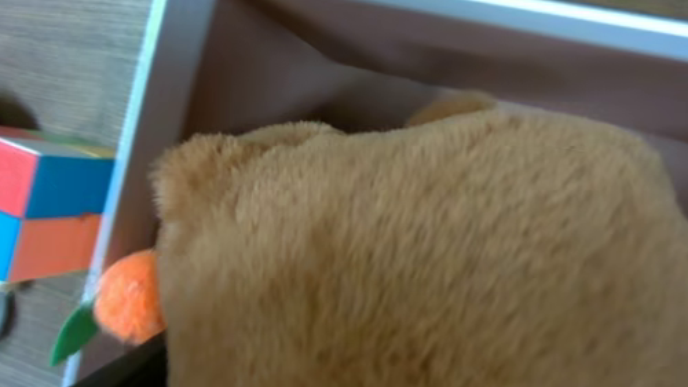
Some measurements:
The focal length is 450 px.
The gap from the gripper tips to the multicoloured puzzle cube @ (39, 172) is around 15.6 cm.
